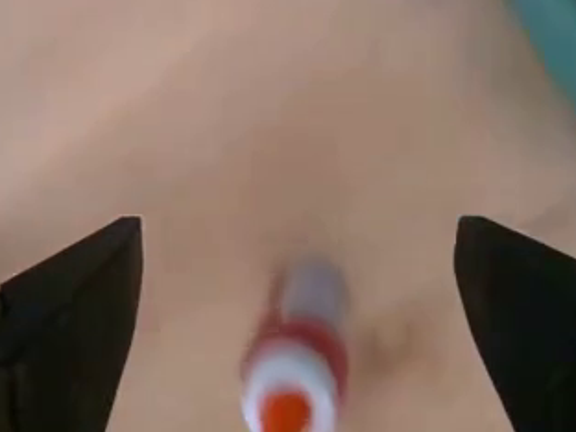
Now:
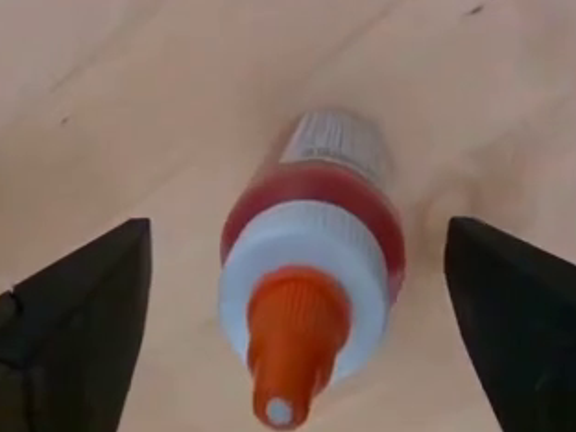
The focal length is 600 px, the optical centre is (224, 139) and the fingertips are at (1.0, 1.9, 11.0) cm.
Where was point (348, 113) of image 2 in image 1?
[317, 267]
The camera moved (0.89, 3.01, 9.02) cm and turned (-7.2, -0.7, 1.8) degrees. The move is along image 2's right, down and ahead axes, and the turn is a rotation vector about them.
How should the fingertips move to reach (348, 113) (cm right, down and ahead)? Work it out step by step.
In image 1: (317, 267)
Lens distortion: small
Corrected for the turn = (317, 267) rotated by (7.2, 0.7, -1.8) degrees = (326, 187)
Shift in y = 187 - 113 = 74 px
Pixels from centre = 187 - 139 = 48 px
Depth = (focal length * move down - pixels from centre * move ahead) / shift = (600 * 3.01 - 48 * 9.02) / 74 = (1806 - 432.96) / 74 = 1373.04 / 74 = 18.6 cm
Right of the camera = (x - centre x) * depth / focal length = (348 - 224) * 18.6 / 600 = 3.8 cm
Down from the camera = (y - centre y) * depth / focal length = (113 - 139) * 18.6 / 600 = -0.8 cm
From the fingertips = (right, down, depth) - fingertips = (3.8, -0.8, 18.6) - (1.0, 1.9, 11.0) = (2.8, -2.7, 7.6) cm
Between the fingers? no
